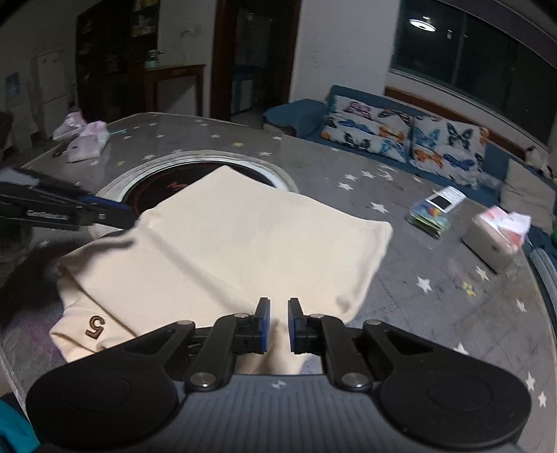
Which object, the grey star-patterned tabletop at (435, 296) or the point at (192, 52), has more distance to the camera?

The point at (192, 52)

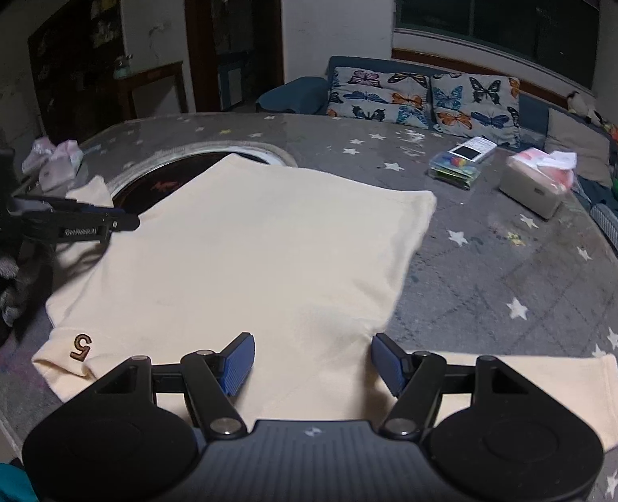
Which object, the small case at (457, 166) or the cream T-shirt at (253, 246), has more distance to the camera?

The small case

